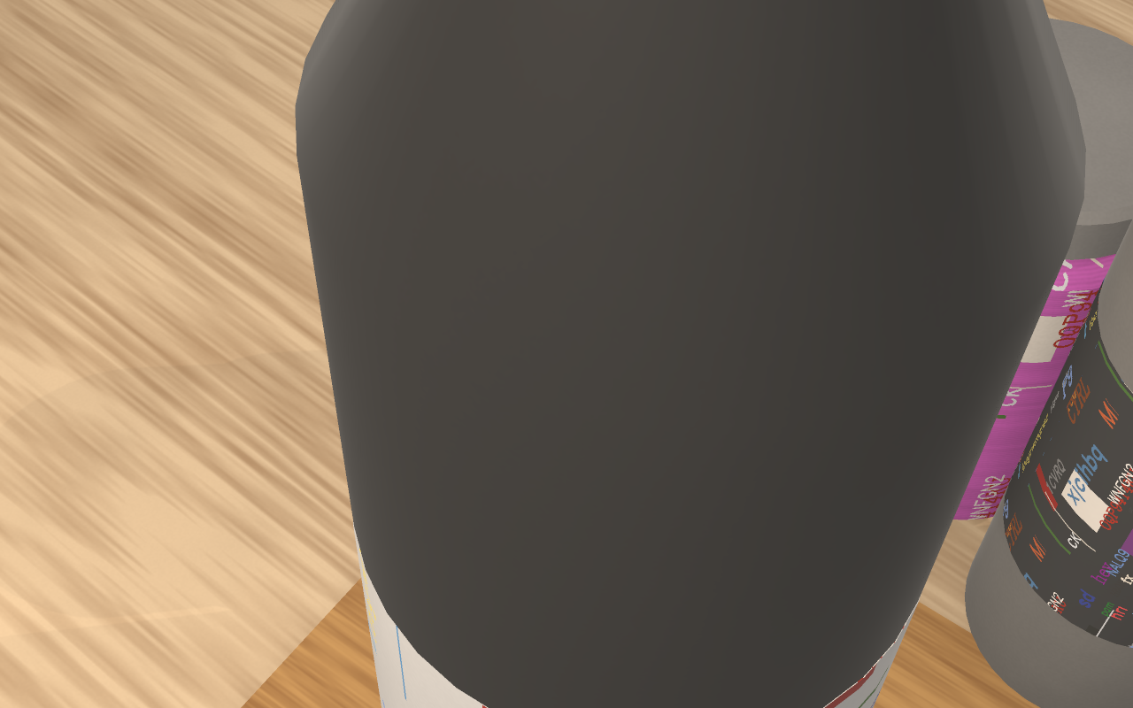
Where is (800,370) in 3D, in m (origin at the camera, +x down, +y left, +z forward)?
(0.002, -0.022, 0.149)

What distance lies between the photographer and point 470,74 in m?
0.145

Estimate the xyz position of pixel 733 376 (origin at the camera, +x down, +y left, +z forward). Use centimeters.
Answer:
(0.2, -1.6, 14.8)

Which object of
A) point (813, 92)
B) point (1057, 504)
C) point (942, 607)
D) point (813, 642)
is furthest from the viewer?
point (942, 607)

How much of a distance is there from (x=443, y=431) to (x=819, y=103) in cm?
5.4

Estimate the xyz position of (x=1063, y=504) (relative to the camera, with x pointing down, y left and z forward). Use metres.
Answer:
(0.032, -0.106, 0.336)

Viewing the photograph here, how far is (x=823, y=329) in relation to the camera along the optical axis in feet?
0.484

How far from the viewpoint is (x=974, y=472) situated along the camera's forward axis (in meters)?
0.394

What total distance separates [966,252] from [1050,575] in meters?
0.220

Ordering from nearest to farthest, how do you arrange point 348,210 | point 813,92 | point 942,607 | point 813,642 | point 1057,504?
1. point 813,92
2. point 348,210
3. point 813,642
4. point 1057,504
5. point 942,607

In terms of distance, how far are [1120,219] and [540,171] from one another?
0.710 ft

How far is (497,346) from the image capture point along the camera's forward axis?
152 mm

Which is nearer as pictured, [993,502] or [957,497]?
[957,497]

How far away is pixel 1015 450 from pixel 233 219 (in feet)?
0.781

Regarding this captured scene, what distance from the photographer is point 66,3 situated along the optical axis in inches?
21.01

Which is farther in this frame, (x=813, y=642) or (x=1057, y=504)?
(x=1057, y=504)

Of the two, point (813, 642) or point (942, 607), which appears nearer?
point (813, 642)

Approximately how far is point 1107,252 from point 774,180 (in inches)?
8.50

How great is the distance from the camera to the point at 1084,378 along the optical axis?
31.7cm

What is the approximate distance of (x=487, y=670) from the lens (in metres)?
0.206

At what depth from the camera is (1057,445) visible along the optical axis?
0.334 meters

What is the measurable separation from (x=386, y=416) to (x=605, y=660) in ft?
0.139

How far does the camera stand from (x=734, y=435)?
152 millimetres
